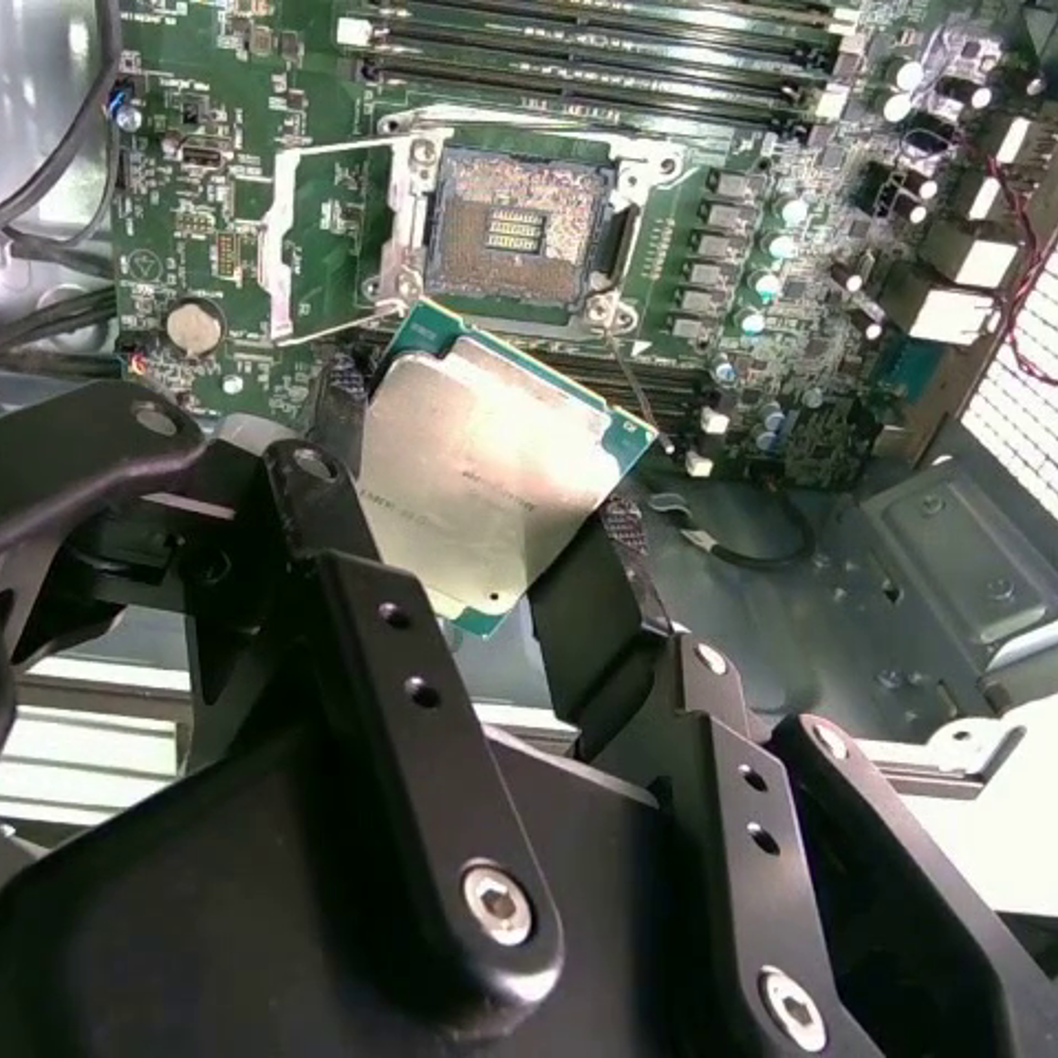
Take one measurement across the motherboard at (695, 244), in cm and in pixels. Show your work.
Actual size ≈ 30.7 cm
Opposite edges: (115, 244), (1019, 244)
Apparent size = 1019 − 115 = 904 px
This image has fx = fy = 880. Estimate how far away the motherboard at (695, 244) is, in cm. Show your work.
Distance from the camera = focal length × actual size ÷ apparent size = 880 × 30.7 ÷ 904 = 29.9 cm
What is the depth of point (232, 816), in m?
0.070
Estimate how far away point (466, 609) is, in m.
0.156
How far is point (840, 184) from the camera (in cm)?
29.6
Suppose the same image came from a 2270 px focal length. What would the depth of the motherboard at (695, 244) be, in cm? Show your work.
Distance from the camera = focal length × actual size ÷ apparent size = 2270 × 30.7 ÷ 904 = 77.1 cm
